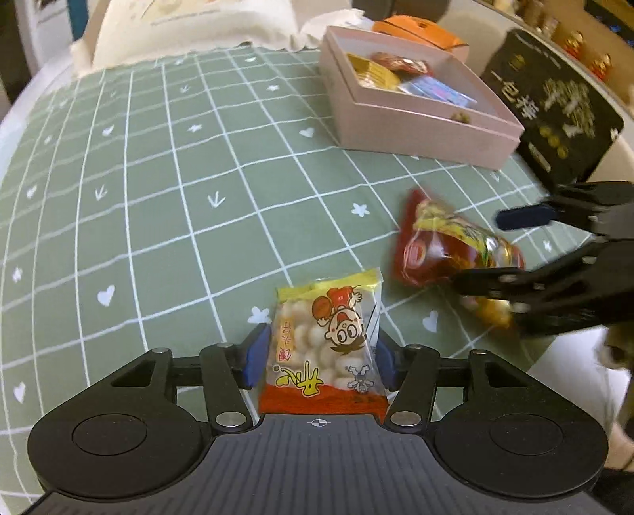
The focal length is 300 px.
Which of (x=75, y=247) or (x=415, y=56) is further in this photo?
(x=415, y=56)

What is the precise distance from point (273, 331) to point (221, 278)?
0.062m

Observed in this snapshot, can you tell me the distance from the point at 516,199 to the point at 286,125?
0.259 metres

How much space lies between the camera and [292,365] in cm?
12.7

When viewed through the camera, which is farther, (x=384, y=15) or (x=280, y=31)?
(x=384, y=15)

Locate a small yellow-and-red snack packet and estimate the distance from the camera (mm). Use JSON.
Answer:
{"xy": [323, 344], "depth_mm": 127}

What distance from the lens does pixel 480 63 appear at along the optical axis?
0.847 metres

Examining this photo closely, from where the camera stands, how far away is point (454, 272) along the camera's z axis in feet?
0.598

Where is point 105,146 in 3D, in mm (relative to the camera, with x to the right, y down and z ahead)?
(-215, -115, 226)

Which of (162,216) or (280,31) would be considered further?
(280,31)

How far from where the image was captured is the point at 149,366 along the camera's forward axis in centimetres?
7.9

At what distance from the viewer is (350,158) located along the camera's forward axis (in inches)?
9.99

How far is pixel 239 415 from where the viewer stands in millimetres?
62

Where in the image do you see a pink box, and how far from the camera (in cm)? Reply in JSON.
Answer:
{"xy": [428, 115], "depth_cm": 22.9}

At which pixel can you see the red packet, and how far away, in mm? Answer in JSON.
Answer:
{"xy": [436, 246], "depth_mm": 185}

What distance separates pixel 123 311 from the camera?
15.7 cm

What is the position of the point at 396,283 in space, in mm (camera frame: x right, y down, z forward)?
(53, 16, 196)

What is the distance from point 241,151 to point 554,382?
333mm

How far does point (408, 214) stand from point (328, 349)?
0.141 meters

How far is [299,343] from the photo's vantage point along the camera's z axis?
0.131 meters

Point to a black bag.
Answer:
(562, 118)
